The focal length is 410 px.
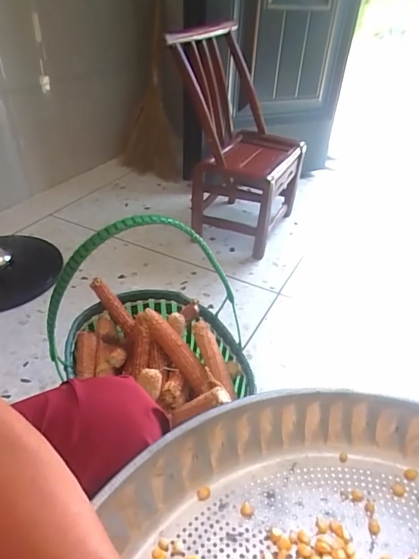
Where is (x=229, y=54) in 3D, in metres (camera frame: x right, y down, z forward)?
(0.073, -0.827, 1.493)

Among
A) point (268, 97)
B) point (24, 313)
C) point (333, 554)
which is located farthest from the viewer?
point (268, 97)

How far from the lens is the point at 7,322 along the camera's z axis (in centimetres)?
111.8

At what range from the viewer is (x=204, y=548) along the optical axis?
0.34 m

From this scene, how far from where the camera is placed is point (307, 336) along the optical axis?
1191 mm

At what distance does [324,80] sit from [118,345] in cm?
142.8

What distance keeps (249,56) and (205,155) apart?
500 mm

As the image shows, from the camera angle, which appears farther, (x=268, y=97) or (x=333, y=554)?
(x=268, y=97)

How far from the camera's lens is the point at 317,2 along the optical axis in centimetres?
146.8

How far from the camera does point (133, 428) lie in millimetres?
344

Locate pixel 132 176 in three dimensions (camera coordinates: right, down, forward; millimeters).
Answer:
(-356, -474, 1865)

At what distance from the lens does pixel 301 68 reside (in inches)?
64.33

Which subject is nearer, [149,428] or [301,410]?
[149,428]

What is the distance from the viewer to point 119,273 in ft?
4.22

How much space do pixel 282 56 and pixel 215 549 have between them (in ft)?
5.50

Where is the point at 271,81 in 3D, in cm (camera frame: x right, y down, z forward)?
(24.0, -76.3, 156.9)

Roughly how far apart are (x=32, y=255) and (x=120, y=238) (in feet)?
1.02

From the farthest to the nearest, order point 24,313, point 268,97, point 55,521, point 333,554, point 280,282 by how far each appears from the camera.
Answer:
point 268,97, point 280,282, point 24,313, point 333,554, point 55,521

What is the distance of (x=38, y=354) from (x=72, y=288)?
10.64 inches

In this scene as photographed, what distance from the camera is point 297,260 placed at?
4.633 ft

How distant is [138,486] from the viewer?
0.34 meters

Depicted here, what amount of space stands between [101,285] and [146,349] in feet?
0.53

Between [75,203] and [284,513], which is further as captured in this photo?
[75,203]
